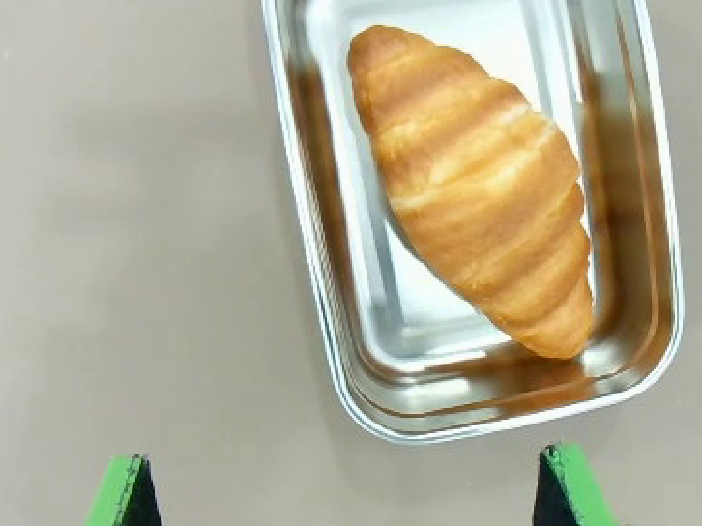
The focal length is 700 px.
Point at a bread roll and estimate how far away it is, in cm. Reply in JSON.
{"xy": [478, 171], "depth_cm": 25.0}
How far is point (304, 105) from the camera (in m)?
0.268
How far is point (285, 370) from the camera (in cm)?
29.7
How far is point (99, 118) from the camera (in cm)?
27.2
